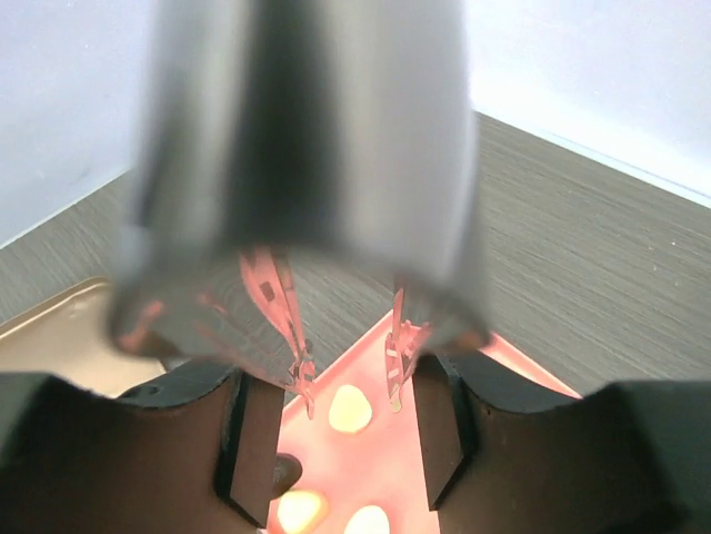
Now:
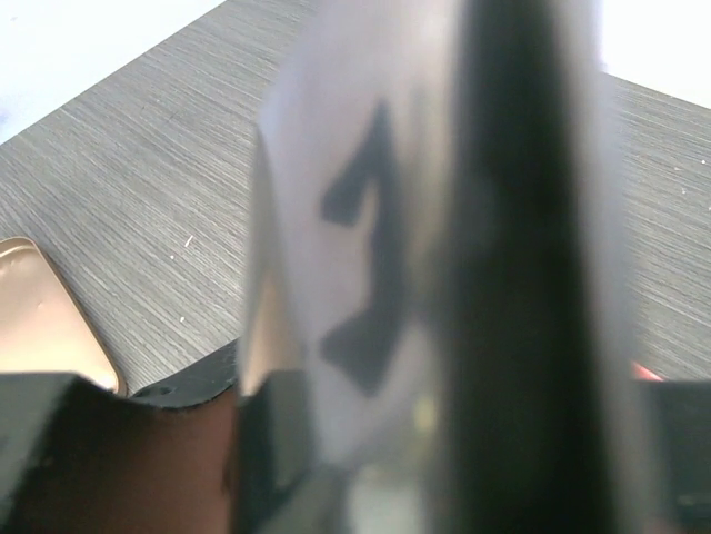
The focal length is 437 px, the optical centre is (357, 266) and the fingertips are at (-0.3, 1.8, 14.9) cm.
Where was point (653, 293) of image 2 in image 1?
[617, 350]
